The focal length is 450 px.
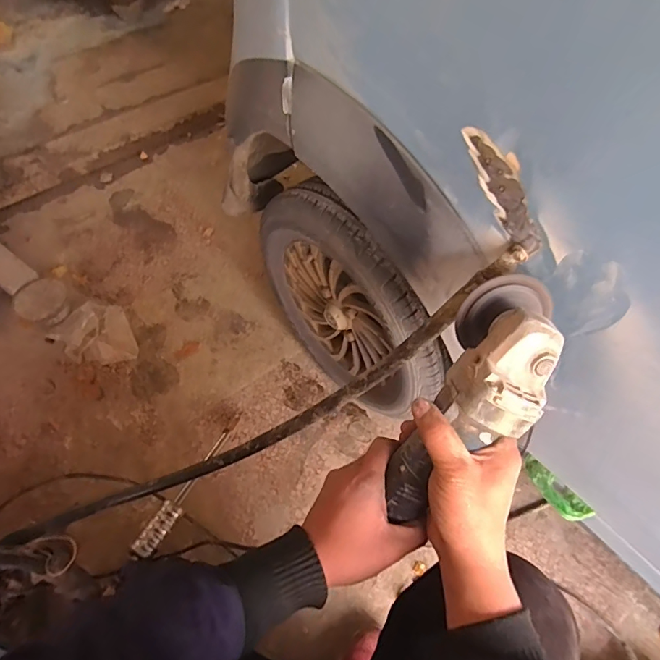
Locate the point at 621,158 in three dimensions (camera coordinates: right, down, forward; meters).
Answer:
(0.574, -0.339, 0.885)

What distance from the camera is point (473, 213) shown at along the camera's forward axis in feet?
1.392

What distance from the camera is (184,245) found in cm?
133.0

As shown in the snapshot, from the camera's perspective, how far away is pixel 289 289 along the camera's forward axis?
0.977 m

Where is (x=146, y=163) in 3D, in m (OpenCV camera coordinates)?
(-0.648, -0.589, 1.587)

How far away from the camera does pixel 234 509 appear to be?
0.904m

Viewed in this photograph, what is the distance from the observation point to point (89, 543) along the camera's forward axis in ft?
2.782

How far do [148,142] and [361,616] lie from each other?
1.616 m

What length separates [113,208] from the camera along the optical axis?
4.724 ft

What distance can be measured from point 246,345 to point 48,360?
48.1 cm

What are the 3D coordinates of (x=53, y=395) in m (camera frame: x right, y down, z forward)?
(-0.646, 0.153, 1.051)

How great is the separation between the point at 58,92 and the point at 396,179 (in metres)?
1.986

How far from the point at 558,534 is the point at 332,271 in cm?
65.4

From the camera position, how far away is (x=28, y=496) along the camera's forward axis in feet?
2.946

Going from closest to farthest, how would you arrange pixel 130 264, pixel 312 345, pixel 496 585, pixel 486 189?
1. pixel 496 585
2. pixel 486 189
3. pixel 312 345
4. pixel 130 264

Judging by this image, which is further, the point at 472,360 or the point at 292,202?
the point at 292,202

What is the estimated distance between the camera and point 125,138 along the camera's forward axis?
1.618m

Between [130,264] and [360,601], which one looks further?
[130,264]

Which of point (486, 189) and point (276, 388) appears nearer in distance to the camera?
point (486, 189)

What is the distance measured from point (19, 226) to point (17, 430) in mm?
727

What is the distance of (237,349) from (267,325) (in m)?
0.101

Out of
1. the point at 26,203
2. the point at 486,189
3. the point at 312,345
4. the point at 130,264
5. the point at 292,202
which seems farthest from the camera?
the point at 26,203

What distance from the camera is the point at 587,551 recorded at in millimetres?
833
